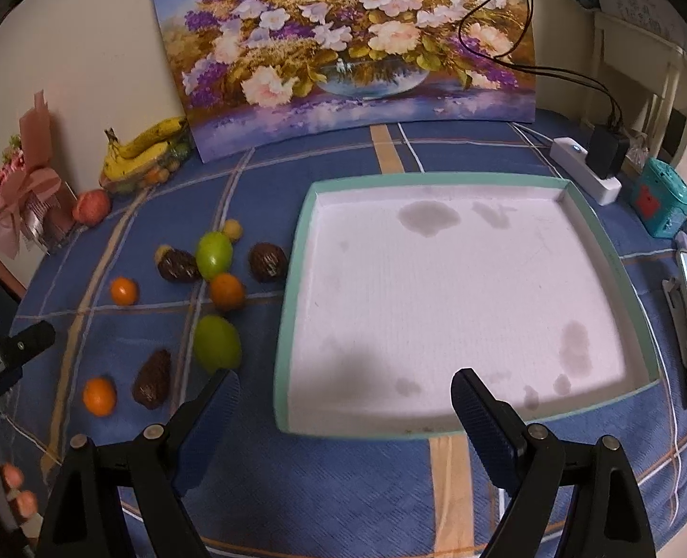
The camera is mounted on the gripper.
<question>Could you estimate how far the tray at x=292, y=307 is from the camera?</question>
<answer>The tray at x=292, y=307 appears at a camera distance of 209 mm.</answer>
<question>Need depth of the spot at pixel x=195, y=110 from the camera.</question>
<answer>Measured from the camera, the spot at pixel x=195, y=110 is 373 mm away.</answer>
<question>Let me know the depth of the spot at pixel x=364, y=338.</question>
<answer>The distance between the lens and the spot at pixel x=364, y=338 is 209 mm.</answer>
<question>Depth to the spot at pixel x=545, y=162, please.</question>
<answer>The camera is separated from the spot at pixel x=545, y=162 by 308 mm.</answer>
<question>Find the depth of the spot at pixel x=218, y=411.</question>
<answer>The spot at pixel x=218, y=411 sits 83 mm from the camera.</answer>
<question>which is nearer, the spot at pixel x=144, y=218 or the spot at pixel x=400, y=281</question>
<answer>In the comparison between the spot at pixel x=144, y=218 and the spot at pixel x=400, y=281, the closer to the camera is the spot at pixel x=400, y=281.</answer>
